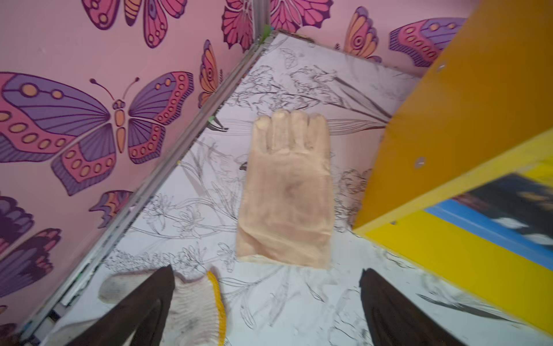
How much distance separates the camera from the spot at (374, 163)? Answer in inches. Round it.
That's 13 in.

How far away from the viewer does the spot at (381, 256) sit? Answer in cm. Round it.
Roughly 26 cm from the viewpoint.

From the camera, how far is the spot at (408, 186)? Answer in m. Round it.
0.17 m, roughly.

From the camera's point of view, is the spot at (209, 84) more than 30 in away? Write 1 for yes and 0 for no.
0

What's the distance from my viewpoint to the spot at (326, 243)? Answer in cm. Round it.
I'd estimate 26 cm.

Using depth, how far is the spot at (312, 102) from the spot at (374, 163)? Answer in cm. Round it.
My estimate is 16 cm.

